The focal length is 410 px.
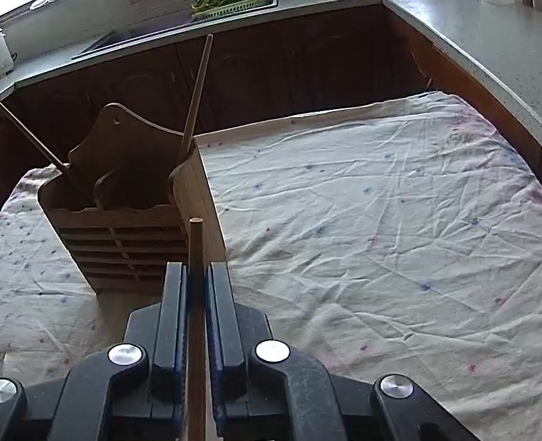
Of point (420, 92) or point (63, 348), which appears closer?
point (63, 348)

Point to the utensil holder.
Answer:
(135, 217)

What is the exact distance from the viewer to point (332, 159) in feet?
1.767

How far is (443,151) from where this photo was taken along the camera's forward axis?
496 millimetres

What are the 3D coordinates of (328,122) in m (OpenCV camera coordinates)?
(0.091, -0.147, 0.612)

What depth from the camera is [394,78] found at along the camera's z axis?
123.1cm

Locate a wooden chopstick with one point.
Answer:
(196, 428)

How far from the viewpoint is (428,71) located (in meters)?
0.874

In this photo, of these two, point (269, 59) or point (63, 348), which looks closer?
point (63, 348)

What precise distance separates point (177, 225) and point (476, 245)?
287 millimetres

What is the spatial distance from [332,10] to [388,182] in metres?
0.918

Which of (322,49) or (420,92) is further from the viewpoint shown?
(322,49)

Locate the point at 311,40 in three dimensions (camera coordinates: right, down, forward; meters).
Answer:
(0.149, -0.575, 1.227)

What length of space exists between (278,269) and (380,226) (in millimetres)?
116

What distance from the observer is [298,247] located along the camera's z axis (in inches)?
16.63

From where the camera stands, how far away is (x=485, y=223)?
38.8 cm

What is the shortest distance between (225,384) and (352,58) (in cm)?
133.9

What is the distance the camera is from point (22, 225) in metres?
0.550

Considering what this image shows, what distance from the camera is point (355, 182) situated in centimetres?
49.0
